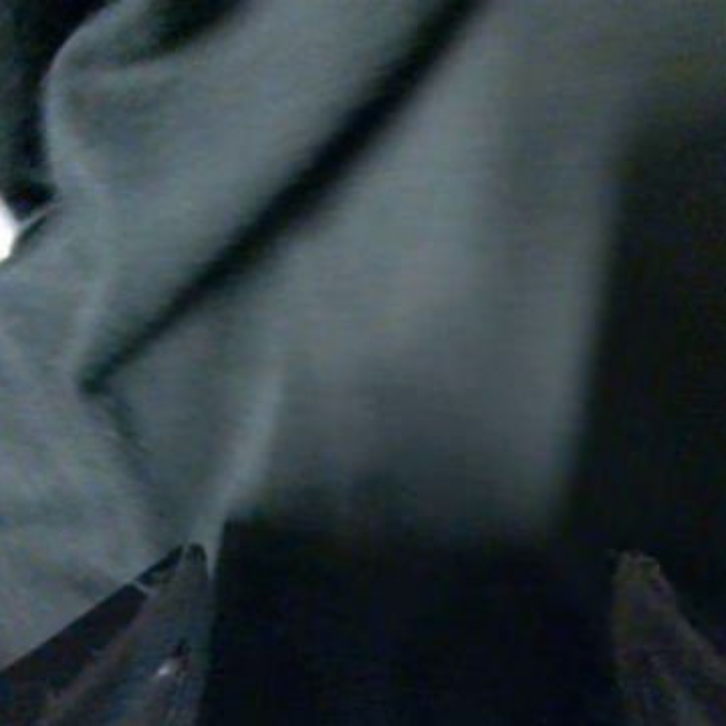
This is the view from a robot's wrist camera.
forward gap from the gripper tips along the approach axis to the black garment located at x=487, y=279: 3.1 cm
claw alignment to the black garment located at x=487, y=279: right 1.2 cm and up 3.9 cm
